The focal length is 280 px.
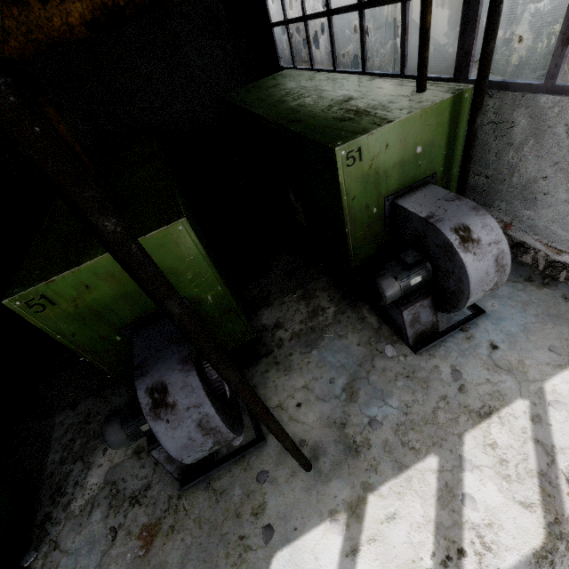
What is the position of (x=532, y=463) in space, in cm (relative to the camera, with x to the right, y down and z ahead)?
(284, 206, 326)

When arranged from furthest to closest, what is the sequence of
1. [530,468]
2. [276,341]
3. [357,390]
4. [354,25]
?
[354,25] → [276,341] → [357,390] → [530,468]

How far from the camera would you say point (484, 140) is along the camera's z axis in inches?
188

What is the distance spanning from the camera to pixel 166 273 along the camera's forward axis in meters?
3.45

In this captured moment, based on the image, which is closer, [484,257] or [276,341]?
[484,257]

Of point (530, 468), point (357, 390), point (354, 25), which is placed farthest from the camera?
point (354, 25)

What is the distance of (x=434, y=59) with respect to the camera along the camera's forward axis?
44.6ft

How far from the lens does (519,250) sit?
5125 millimetres

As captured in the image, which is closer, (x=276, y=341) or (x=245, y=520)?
(x=245, y=520)

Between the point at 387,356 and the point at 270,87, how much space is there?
256 inches

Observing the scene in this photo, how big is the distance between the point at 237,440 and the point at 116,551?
1.97 metres

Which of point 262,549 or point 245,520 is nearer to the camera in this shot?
point 262,549

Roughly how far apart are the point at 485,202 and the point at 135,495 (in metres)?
7.58

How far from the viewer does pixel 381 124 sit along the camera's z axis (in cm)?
350

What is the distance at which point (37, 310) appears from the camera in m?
3.10

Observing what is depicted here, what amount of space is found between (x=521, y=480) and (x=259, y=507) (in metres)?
3.09

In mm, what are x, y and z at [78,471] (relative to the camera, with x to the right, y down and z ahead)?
(-3335, 3032, 4609)

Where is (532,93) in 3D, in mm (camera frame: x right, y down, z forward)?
(3388, -2600, 3879)

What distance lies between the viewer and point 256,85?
24.1ft

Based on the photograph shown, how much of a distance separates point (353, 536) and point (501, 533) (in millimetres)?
1525

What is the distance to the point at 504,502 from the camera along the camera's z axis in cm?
311

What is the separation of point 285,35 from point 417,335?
16.2m

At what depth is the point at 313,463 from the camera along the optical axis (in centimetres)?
383
